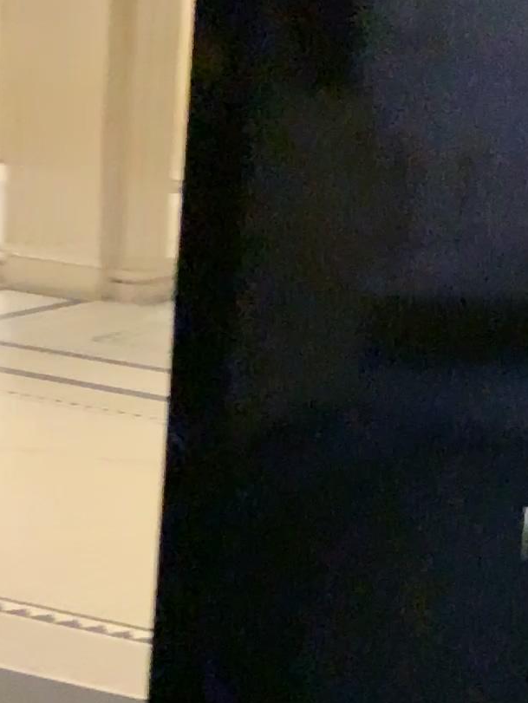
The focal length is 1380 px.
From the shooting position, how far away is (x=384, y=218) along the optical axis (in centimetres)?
161

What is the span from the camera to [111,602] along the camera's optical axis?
3855 mm

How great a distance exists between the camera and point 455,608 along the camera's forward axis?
5.41ft

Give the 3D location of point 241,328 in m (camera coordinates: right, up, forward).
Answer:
(-0.03, 0.03, 1.70)

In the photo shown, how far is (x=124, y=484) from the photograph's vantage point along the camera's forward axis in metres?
4.88

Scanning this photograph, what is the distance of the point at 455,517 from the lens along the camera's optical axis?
1.63 metres

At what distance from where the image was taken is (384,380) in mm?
1641

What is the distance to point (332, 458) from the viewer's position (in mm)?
1681

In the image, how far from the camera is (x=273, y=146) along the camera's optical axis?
1650 mm

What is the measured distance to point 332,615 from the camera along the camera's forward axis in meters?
1.71
